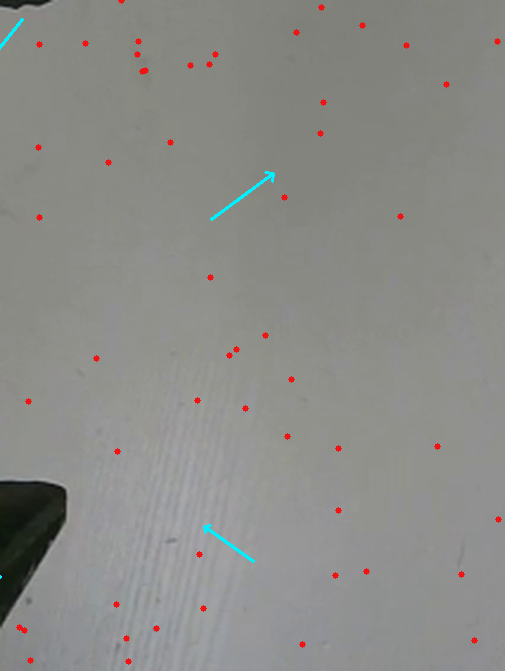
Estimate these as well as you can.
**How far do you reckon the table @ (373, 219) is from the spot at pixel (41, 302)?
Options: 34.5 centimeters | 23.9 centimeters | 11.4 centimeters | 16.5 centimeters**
16.5 centimeters

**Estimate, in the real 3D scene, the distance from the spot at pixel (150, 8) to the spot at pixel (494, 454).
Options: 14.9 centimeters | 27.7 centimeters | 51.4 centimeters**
27.7 centimeters

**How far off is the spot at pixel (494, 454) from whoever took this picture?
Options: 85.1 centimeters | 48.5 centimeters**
48.5 centimeters

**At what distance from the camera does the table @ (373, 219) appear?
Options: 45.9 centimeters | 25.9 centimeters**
45.9 centimeters

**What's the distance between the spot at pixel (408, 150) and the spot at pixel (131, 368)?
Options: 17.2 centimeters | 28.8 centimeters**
17.2 centimeters

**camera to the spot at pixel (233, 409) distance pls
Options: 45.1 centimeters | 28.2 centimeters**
45.1 centimeters

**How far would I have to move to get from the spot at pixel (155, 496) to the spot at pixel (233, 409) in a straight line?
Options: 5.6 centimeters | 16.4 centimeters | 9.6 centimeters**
5.6 centimeters

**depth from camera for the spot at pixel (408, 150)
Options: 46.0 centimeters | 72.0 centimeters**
46.0 centimeters

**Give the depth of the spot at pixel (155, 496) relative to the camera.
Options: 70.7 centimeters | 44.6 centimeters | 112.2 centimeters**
44.6 centimeters

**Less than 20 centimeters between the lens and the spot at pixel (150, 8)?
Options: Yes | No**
No

